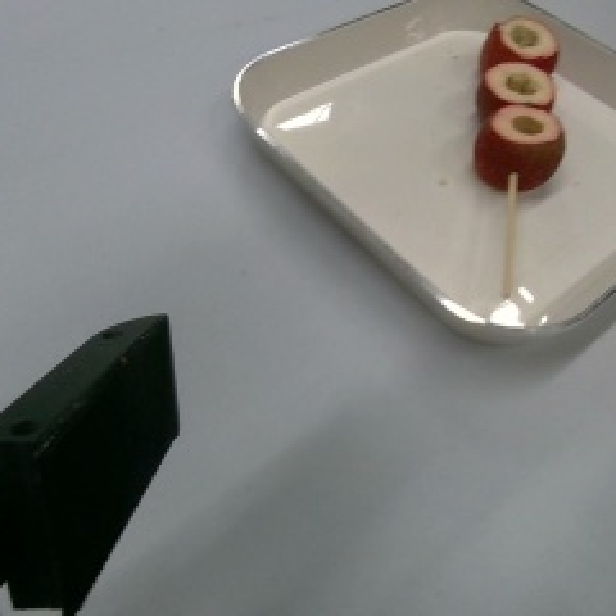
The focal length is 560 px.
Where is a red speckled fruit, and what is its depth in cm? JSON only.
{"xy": [522, 134], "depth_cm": 18.8}
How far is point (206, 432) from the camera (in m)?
0.146
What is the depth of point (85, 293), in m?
0.167
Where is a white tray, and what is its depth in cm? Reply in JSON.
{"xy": [355, 98], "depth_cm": 22.6}
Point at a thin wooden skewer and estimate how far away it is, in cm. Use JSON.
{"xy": [514, 175], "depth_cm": 19.3}
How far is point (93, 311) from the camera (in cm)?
16.4
